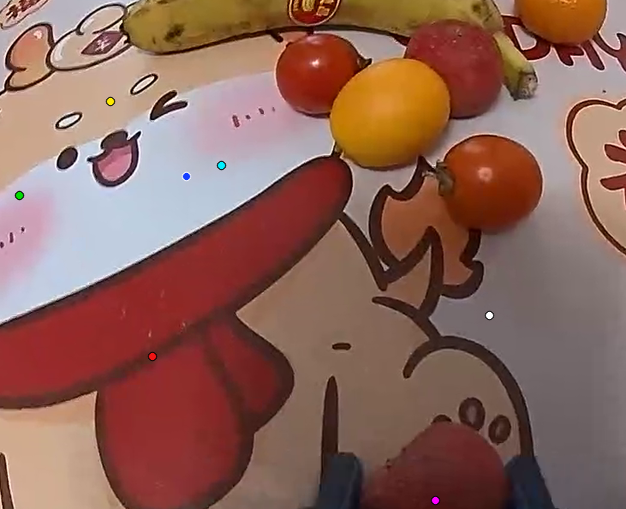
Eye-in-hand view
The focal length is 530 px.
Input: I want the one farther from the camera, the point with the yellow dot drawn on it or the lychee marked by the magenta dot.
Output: point with the yellow dot drawn on it
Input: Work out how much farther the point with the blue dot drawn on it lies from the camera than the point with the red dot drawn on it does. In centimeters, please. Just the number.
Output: 2.7
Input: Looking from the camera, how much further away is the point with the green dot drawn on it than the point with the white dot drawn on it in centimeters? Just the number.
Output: 2.8
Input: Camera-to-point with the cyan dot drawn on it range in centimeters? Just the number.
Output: 16.5
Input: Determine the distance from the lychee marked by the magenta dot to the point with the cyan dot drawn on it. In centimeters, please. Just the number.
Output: 11.8
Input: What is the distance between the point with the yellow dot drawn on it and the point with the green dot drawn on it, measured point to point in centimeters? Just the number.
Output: 4.7
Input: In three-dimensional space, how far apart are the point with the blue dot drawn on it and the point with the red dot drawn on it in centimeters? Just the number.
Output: 5.8
